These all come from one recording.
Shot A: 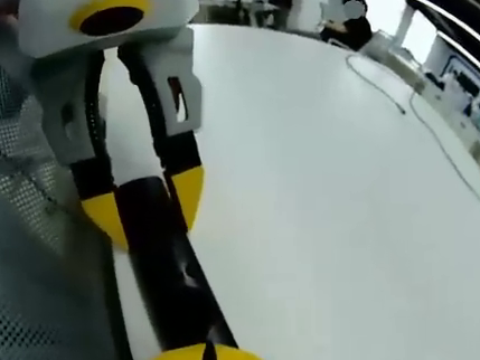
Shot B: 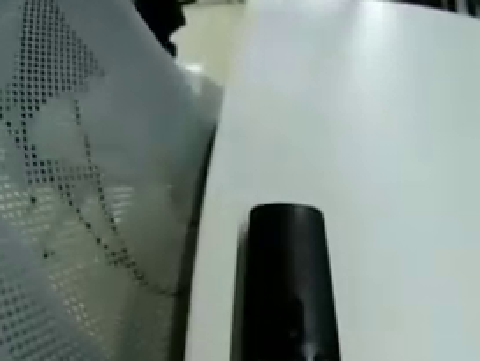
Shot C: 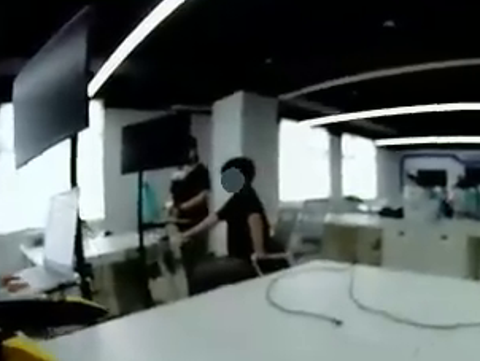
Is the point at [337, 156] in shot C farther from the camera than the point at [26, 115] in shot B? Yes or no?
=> Yes
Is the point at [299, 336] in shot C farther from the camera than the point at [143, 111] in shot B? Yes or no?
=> Yes
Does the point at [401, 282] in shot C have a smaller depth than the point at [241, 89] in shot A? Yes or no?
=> No
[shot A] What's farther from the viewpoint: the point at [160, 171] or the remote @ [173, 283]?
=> The point at [160, 171]
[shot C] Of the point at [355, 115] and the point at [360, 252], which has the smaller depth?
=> The point at [360, 252]
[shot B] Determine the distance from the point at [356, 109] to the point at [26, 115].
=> 22.7 cm
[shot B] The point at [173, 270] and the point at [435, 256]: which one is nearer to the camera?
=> The point at [435, 256]
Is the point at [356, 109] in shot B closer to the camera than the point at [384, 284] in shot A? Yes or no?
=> No
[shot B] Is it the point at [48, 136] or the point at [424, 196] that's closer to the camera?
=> The point at [48, 136]
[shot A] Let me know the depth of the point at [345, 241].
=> 19.2 cm
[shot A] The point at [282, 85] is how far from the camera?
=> 36.6 cm
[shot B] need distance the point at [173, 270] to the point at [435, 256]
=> 14.0 cm
